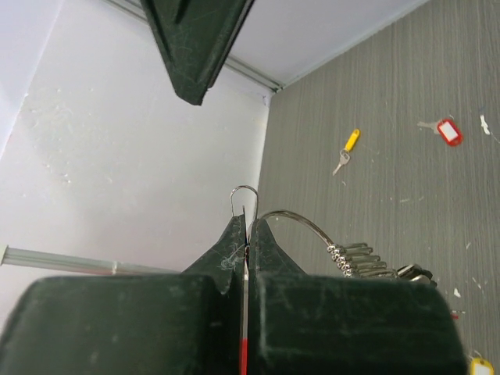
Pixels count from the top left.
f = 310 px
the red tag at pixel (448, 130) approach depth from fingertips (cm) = 27.7
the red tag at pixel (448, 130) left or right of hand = right
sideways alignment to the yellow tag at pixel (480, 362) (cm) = right: 27.3
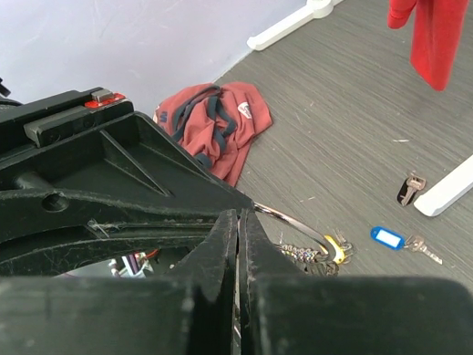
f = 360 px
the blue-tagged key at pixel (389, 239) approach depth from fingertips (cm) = 17.4
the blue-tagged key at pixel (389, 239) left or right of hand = right
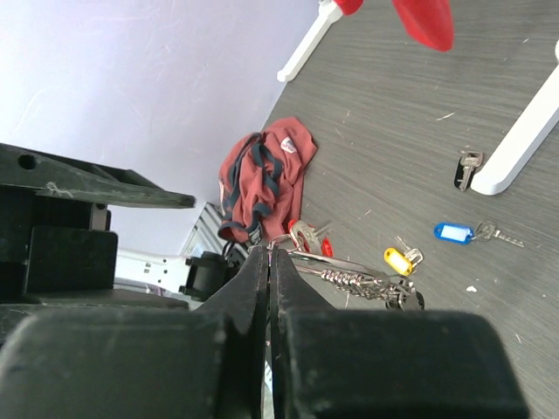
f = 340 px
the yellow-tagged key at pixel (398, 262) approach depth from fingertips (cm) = 16.4
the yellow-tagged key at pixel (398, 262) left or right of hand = right
